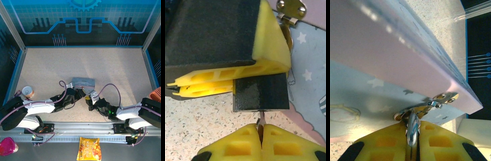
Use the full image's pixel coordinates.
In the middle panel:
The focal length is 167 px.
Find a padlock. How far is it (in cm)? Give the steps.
Position in the image: (260, 91)
Edge pixels: (233, 94), (287, 91)
Apparent span = sqrt((287 - 233)^2 + (94 - 91)^2) = 54 px
True span ≈ 3.0 cm
Depth = focal length * true span / apparent span = 167 * 3.0 / 54 = 9.3 cm
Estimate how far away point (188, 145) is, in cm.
17.9
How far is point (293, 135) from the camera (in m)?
0.077
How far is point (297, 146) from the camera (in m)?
0.070
